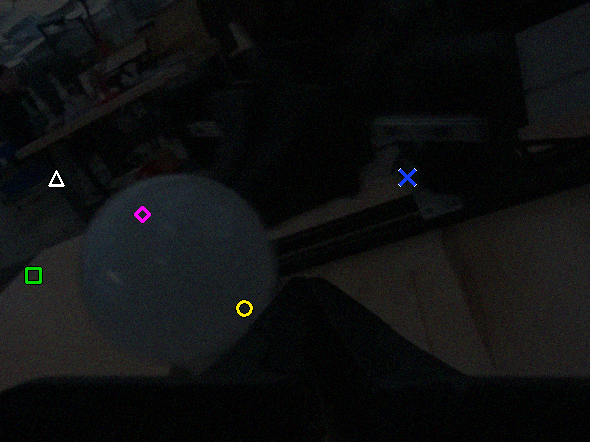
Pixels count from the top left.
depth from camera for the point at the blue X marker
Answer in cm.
61.4
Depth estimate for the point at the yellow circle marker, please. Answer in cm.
12.3
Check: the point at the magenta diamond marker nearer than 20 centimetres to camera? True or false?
True.
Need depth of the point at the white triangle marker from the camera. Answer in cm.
251.1
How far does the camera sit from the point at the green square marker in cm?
103.5
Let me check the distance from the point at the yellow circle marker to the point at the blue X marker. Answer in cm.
53.3
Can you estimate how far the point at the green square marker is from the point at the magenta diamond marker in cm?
113.9
